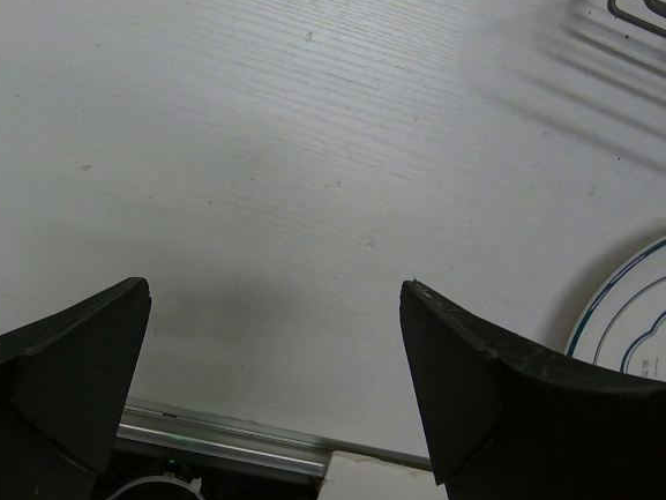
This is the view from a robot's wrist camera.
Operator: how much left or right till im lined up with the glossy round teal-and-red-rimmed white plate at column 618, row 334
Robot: Right by 22.5 cm.
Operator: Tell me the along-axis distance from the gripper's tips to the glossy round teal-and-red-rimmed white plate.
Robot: ~6.1 cm.
